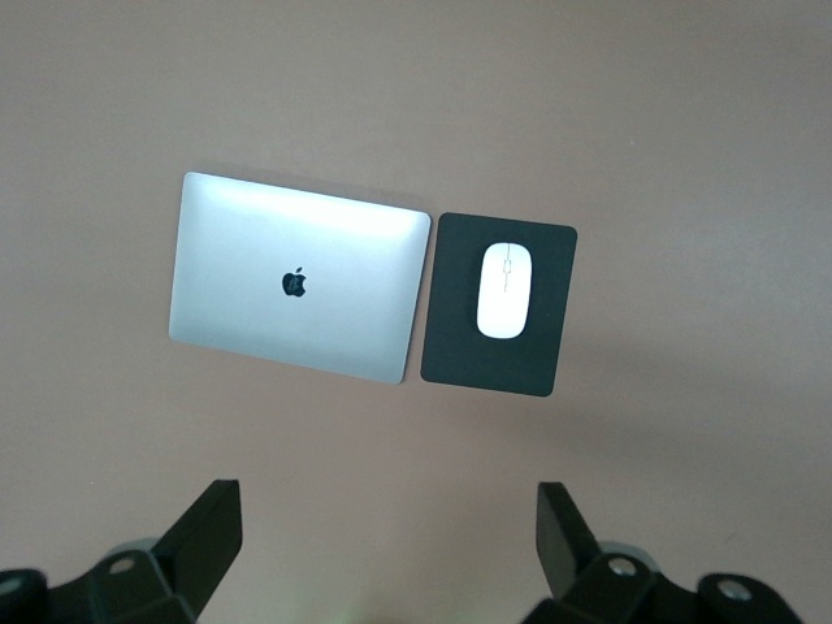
Estimate the silver laptop at (302, 278)'s real width, not how big it looks in the image.
Answer:
around 21.0 centimeters
distance from the silver laptop at (302, 278) to the white mouse at (507, 260)?
Answer:
around 24.7 centimeters
Say which is physically larger, the silver laptop at (302, 278) or the white mouse at (507, 260).
Answer:
the silver laptop
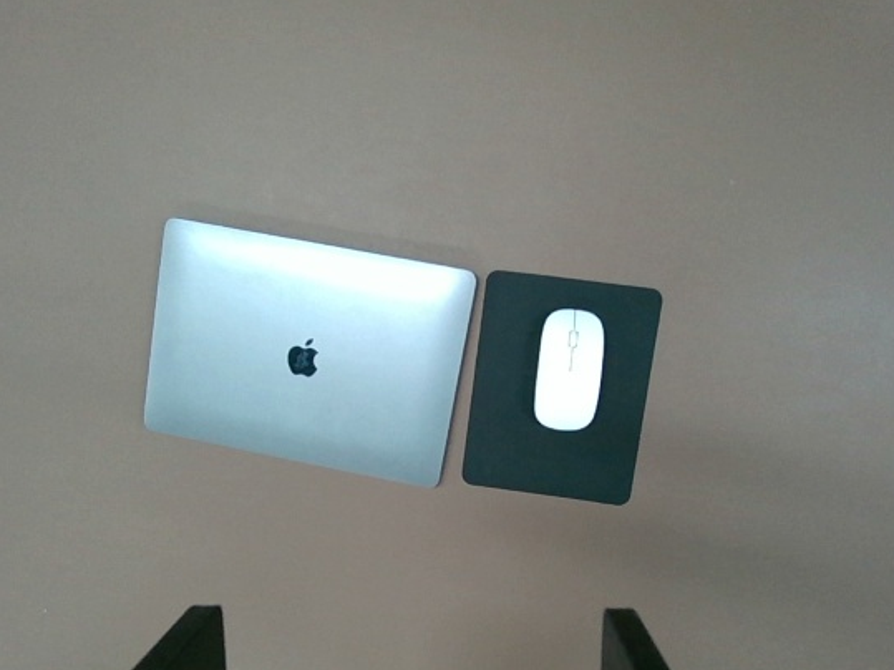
distance from the white mouse at (571, 340) to the silver laptop at (299, 350)?
Answer:
around 25.8 centimeters
